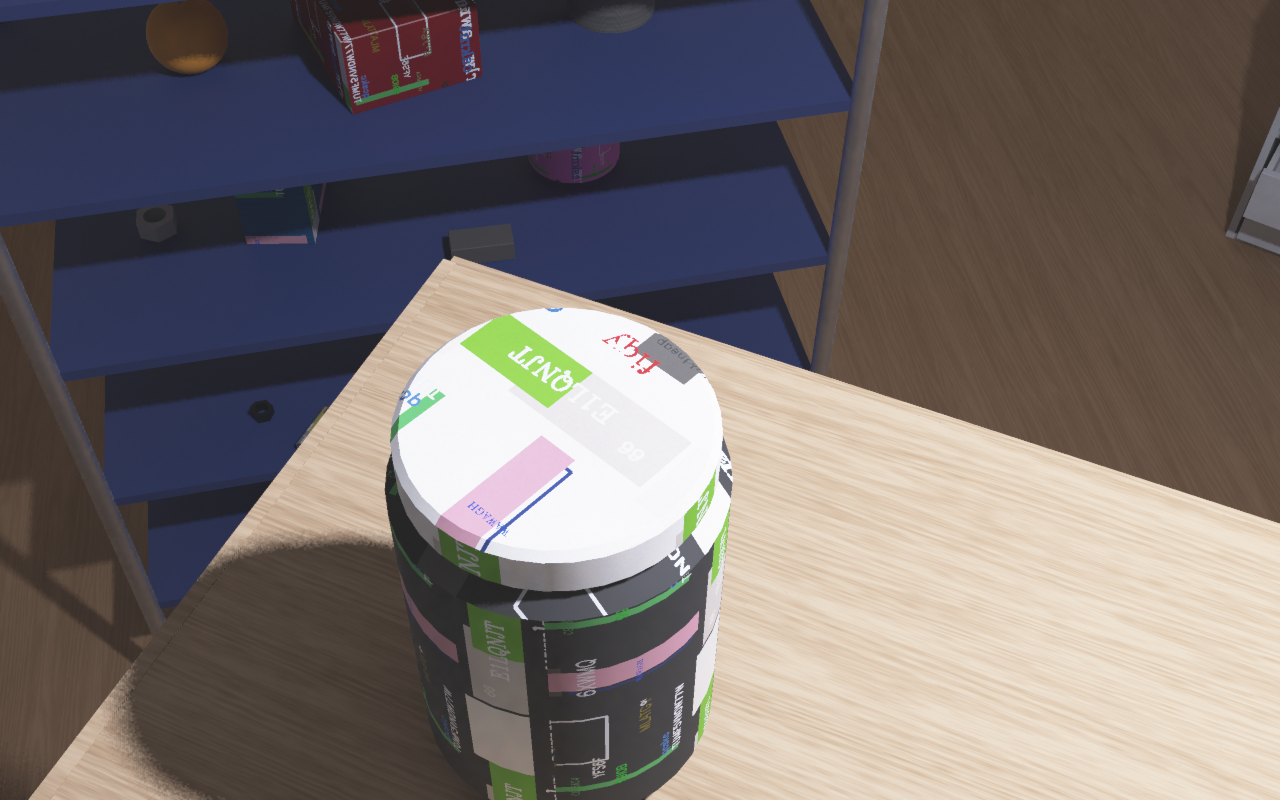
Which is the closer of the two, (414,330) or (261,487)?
(414,330)

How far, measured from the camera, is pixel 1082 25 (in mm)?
2462

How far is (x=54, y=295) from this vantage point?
1.276m

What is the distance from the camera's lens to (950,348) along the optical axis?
197.2 centimetres

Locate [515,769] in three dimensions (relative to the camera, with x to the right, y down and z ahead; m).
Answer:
(-0.033, 0.098, 0.390)

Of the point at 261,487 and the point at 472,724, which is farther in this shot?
the point at 261,487

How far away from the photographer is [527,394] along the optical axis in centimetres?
34.9

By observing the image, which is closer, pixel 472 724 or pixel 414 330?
pixel 472 724

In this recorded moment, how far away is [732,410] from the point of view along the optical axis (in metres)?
0.514

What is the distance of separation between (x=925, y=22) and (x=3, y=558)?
164.8 centimetres

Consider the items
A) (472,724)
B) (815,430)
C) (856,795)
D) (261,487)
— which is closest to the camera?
(472,724)

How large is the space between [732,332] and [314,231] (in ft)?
1.419

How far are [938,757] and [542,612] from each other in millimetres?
156

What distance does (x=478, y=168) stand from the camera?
1.393 metres

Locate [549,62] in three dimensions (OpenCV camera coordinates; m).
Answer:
(-0.075, -0.280, 1.218)

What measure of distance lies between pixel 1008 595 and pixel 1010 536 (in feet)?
0.077

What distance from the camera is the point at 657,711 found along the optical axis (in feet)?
1.242

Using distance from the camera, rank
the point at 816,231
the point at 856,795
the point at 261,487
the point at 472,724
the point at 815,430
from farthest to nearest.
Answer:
the point at 261,487 > the point at 816,231 > the point at 815,430 > the point at 856,795 > the point at 472,724

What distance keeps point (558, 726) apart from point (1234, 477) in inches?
65.03

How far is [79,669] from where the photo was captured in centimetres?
163.6

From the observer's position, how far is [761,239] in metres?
1.333

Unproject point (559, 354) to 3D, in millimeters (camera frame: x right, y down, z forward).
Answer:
(-20, -11, 358)

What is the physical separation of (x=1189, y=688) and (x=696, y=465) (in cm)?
20.1
